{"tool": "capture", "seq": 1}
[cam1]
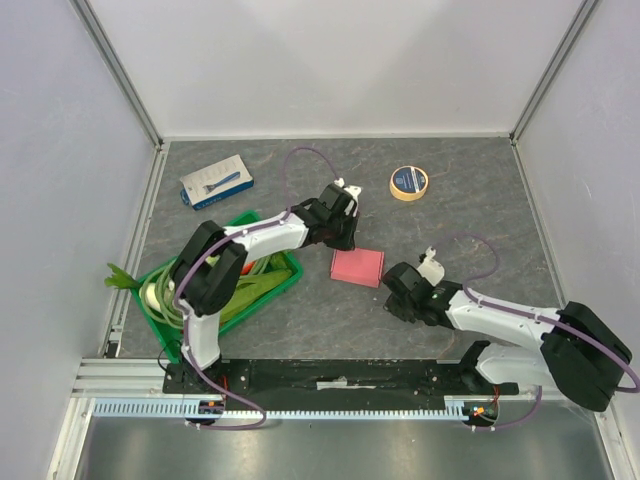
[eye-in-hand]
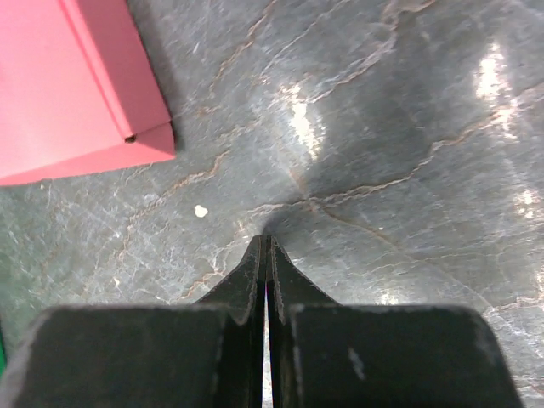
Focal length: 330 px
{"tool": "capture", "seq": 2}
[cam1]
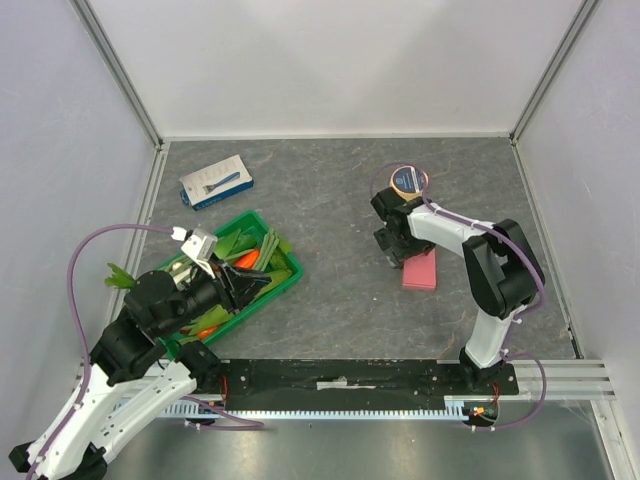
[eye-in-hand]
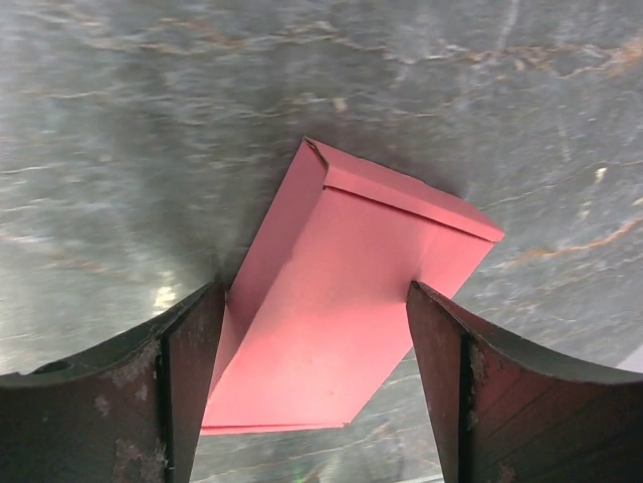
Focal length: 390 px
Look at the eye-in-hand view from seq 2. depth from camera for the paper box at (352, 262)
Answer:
About 0.131 metres.
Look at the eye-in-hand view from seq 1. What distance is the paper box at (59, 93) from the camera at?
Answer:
About 0.122 metres.
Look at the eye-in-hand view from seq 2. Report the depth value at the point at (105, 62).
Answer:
About 0.096 metres.
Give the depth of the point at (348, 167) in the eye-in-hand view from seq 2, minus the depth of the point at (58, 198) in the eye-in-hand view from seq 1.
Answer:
-0.082 metres.
